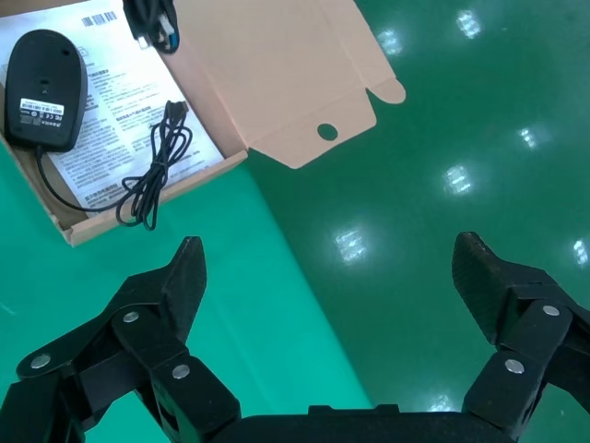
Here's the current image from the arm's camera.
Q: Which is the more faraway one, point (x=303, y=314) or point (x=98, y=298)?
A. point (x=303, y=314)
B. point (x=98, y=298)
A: A.
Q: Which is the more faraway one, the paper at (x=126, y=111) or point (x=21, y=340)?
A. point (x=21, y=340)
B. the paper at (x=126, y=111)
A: B.
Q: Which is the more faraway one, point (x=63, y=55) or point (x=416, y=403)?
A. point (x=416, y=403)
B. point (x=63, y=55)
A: A.
